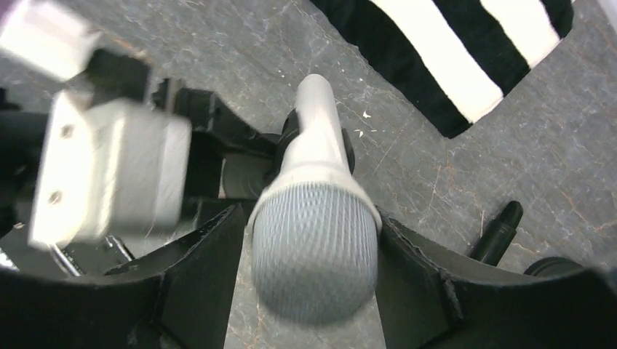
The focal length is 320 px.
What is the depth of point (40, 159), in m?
0.160
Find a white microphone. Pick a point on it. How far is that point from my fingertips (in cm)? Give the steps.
Where the fingertips would meet: at (303, 210), depth: about 15.0 cm
White microphone: at (313, 225), depth: about 10.5 cm
Forward = object depth - fingertip depth = 10.5 - 15.0 = -4.5 cm
Right of the fingertips: about 0.4 cm
Down from the fingertips: about 0.0 cm
Straight-line distance = sqrt(forward^2 + right^2 + down^2) = sqrt((-4.5)^2 + 0.4^2 + 0.0^2) = 4.5 cm
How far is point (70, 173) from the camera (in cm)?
9.2
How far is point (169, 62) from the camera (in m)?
0.388
